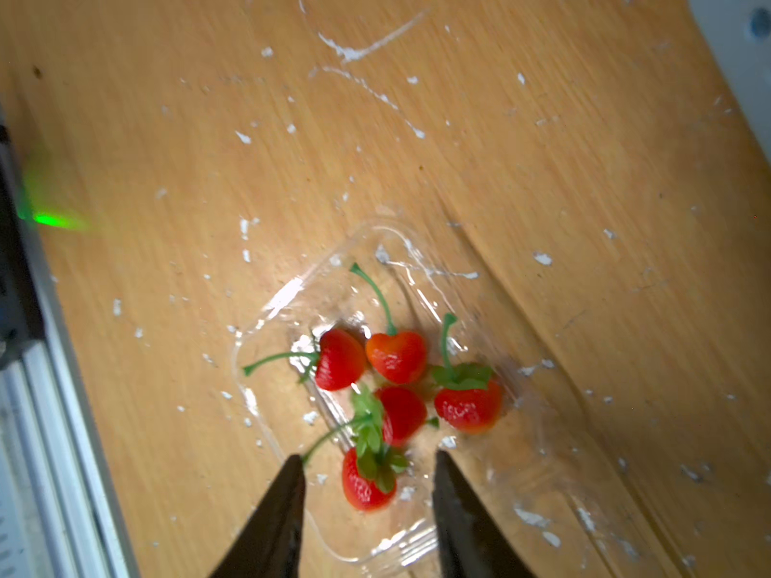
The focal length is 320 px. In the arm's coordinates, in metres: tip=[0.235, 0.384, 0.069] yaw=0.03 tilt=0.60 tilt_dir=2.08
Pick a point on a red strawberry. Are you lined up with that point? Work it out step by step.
Red strawberry: pixel (404, 406)
Spot straight below the gripper: (392, 417)
Offset right in the image ≈ 0.005 m
Offset up in the image ≈ 0.004 m
Image right, in the arm's axes = (cos(yaw), sin(yaw)) = (cos(0.03), sin(0.03)) = (1.000, 0.030)
Image up, in the arm's axes = (-sin(yaw), cos(yaw)) = (-0.030, 1.000)
Move = offset right * image right + offset up * image up = 0.005 * (1.000, 0.030) + 0.004 * (-0.030, 1.000) = (0.005, 0.004) m
Target = tip + move = (0.235, 0.384) + (0.005, 0.004) = (0.240, 0.388) m
Distance to move = sqrt(0.005^2 + 0.004^2) = 0.006 m
Lined up (within 0.02 m)? 0.006 < 0.02, so yes
